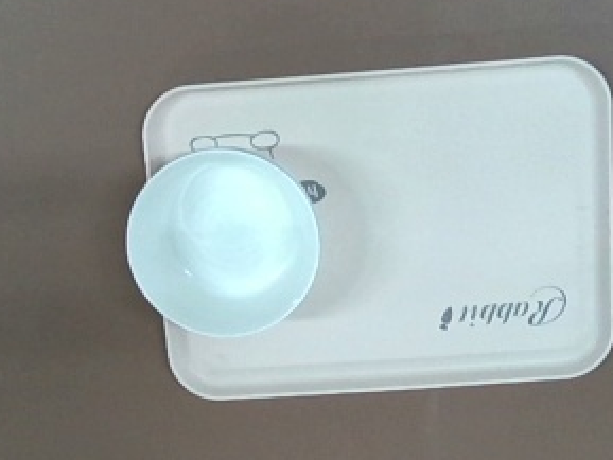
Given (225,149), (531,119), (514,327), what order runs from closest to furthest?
(225,149), (531,119), (514,327)

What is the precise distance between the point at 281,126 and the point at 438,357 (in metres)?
0.194

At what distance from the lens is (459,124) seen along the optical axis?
539mm

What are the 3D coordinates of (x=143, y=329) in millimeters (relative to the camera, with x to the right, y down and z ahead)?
(-115, 69, 580)

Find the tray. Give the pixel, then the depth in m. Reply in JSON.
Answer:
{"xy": [450, 196], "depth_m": 0.551}

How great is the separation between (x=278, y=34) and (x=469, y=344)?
24.8 cm

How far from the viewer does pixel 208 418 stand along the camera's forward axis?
0.594m

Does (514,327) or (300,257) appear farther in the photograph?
(514,327)

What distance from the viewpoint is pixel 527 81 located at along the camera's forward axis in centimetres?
53.1

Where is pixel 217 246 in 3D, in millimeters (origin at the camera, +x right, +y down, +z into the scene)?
(-59, 11, 547)

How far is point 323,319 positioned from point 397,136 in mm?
136

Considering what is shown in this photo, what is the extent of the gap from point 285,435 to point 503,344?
0.167 metres

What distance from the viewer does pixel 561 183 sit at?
547 mm

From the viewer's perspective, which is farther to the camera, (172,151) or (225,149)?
(172,151)

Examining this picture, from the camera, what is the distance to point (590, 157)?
1.780ft

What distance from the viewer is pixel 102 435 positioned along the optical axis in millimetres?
599

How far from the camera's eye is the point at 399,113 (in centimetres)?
53.9

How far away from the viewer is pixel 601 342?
57.4 cm
